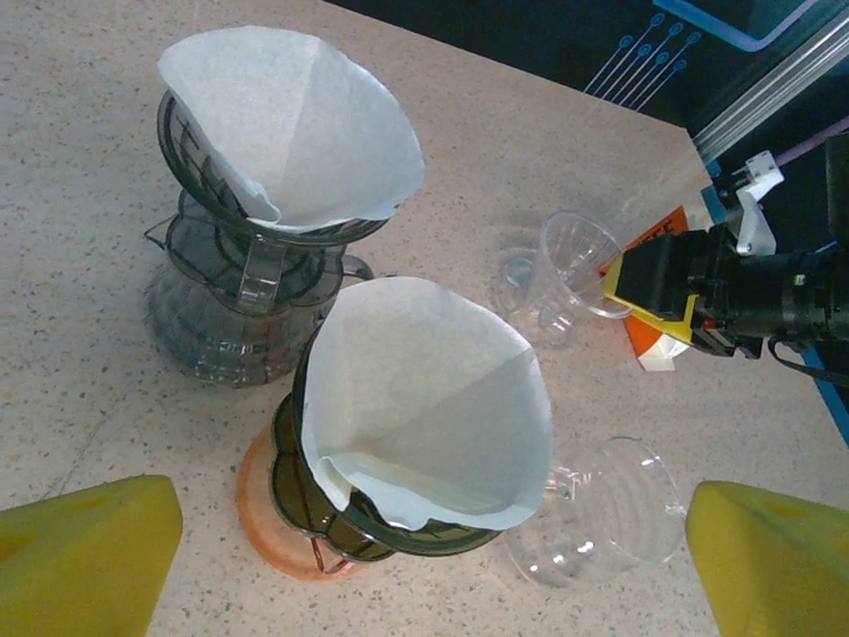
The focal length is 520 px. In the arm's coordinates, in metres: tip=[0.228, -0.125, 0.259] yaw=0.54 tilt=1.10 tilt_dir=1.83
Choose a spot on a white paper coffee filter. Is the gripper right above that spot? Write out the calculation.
White paper coffee filter: pixel (425, 405)
Spot straight below the gripper: (222, 589)
Gap right in the picture ≈ 0.058 m
Gap up in the picture ≈ 0.073 m
Picture right, in the arm's axes = (cos(yaw), sin(yaw)) = (cos(0.54), sin(0.54)) = (0.858, 0.514)
Picture up, in the arm's axes = (-sin(yaw), cos(yaw)) = (-0.514, 0.858)
Move = gap right * picture right + gap up * picture up = 0.058 * (0.858, 0.514) + 0.073 * (-0.514, 0.858) = (0.012, 0.092) m
Target = tip + move = (0.228, -0.125) + (0.012, 0.092) = (0.240, -0.033) m
Distance to move = sqrt(0.012^2 + 0.092^2) = 0.093 m
Lined up (within 0.02 m)? 0.093 >= 0.02, so no
